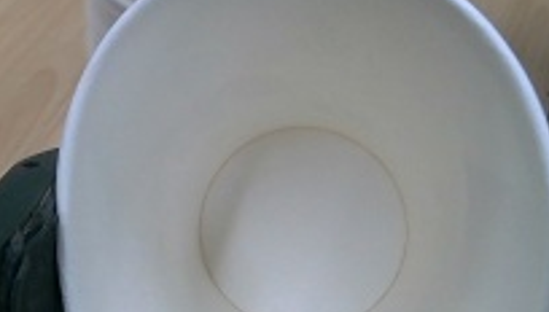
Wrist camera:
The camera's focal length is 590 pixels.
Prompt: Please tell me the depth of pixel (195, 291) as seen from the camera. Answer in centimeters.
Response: 10.8

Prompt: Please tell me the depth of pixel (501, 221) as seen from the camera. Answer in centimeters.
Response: 9.2

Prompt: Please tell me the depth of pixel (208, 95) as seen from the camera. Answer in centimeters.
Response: 10.1

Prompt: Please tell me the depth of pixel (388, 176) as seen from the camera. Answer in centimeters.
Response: 11.5

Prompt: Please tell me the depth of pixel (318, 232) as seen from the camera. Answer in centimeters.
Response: 11.8

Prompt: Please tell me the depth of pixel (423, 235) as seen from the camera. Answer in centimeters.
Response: 10.7

